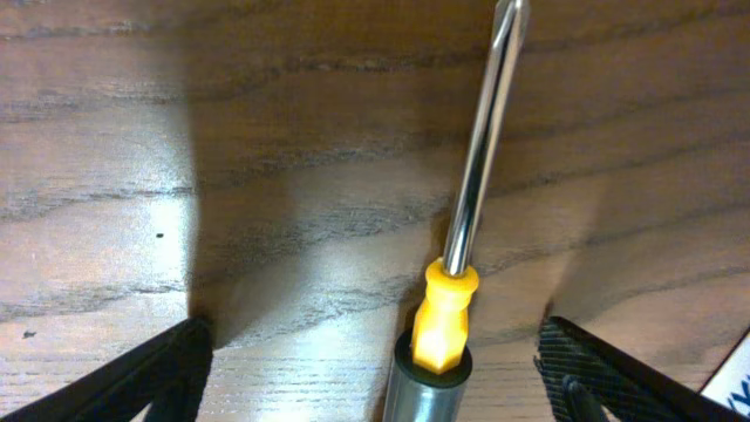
Input: Identify whether the screwdriver is left or right of the gripper in the image.
A: left
B: right
Output: B
